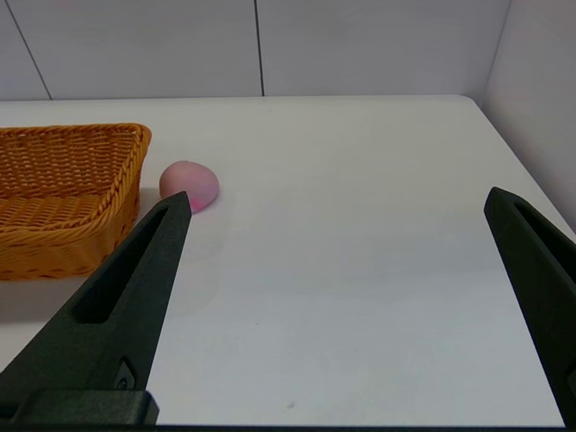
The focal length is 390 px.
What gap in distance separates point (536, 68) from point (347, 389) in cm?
49.3

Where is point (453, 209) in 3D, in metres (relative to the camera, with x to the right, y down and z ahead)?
(0.184, -0.007, 0.421)

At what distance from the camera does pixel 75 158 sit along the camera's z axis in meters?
0.445

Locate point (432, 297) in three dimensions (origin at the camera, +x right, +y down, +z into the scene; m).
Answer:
(0.125, 0.071, 0.329)

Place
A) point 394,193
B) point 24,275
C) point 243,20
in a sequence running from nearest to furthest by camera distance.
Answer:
point 24,275, point 394,193, point 243,20

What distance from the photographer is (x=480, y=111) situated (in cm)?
61.5

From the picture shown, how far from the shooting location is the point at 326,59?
0.640 meters

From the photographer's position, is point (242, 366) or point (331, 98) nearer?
point (242, 366)

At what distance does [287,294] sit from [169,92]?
0.504 meters

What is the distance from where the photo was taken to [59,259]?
343 millimetres

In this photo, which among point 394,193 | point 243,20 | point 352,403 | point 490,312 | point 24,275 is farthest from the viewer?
point 243,20

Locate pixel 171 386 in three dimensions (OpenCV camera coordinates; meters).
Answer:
(-0.084, 0.123, 0.281)

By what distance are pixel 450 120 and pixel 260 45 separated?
1.070ft

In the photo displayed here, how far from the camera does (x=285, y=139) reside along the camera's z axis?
22.27 inches

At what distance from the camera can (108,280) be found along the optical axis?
8.9 cm

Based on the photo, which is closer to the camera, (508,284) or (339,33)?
(508,284)

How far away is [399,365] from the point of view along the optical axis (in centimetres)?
28.3

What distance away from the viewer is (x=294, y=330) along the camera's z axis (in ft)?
1.022

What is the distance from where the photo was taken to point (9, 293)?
0.360 metres

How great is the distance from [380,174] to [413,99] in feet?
0.824

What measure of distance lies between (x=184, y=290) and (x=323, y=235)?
0.146 m

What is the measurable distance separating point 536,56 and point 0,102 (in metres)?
0.888

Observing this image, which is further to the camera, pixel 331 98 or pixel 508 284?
pixel 331 98
